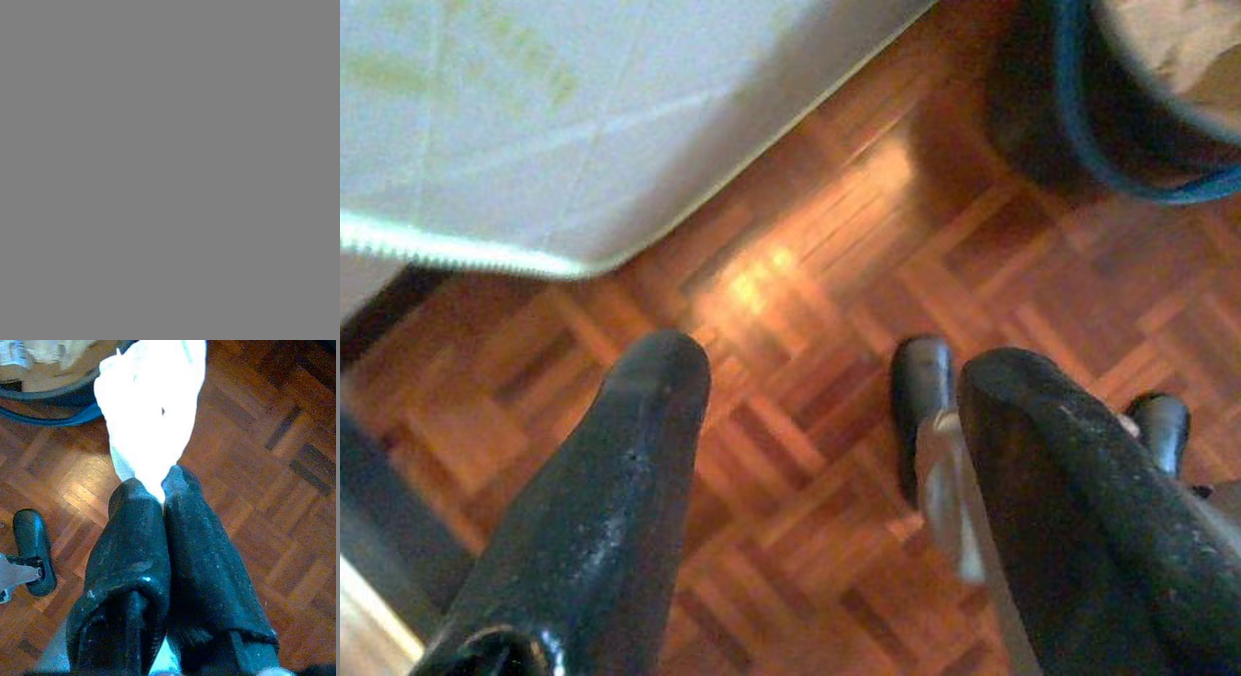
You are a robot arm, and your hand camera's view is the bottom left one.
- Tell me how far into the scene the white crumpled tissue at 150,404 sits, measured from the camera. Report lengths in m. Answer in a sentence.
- From where the picture was taken, the white crumpled tissue at 150,404 is about 0.094 meters away.
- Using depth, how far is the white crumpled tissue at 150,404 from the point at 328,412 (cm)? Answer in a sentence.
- The point at 328,412 lies at a distance from the white crumpled tissue at 150,404 of about 67.4 centimeters.
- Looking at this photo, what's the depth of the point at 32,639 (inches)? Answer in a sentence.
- Looking through the camera, the point at 32,639 is about 25.4 inches away.
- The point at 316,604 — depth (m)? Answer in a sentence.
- Along the camera's viewing axis, the point at 316,604 is 0.688 meters out.
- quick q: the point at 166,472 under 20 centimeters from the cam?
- yes
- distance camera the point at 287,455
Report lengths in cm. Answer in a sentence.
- The point at 287,455 has a depth from the camera of 64.4 centimeters.
